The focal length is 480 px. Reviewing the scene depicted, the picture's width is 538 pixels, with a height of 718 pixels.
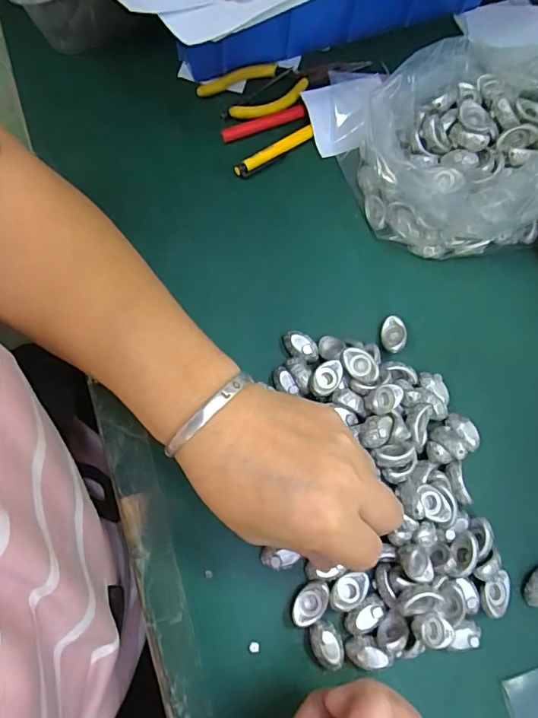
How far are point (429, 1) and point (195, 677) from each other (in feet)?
1.708

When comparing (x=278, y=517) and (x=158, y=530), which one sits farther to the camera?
(x=158, y=530)

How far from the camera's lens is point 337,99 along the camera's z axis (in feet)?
1.243

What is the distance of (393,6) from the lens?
38.3cm

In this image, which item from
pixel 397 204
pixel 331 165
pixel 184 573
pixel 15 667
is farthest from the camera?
pixel 331 165

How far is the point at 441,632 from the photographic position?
266 millimetres

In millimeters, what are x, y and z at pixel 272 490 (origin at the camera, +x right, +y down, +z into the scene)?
(2, 58, 213)

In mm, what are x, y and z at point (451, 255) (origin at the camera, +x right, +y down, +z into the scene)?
(134, -75, 353)

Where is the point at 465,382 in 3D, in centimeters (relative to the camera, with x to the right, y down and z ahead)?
(13.5, 1.6, 33.3)

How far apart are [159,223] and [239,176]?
0.239 feet

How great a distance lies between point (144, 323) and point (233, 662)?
0.197 meters

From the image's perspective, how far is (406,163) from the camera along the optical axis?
32.5 centimetres

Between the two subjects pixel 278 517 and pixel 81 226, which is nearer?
pixel 278 517

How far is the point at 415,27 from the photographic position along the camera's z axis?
16.62 inches

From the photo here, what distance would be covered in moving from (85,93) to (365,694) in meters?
0.442

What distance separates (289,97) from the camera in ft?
1.256

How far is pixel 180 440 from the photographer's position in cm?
22.4

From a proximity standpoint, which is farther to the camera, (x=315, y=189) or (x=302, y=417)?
(x=315, y=189)

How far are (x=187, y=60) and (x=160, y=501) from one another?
341 mm

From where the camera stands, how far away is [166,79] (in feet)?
1.284

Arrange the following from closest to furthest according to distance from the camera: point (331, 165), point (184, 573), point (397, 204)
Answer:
1. point (184, 573)
2. point (397, 204)
3. point (331, 165)

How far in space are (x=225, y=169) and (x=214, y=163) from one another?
0.010 m

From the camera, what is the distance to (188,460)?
0.224 meters
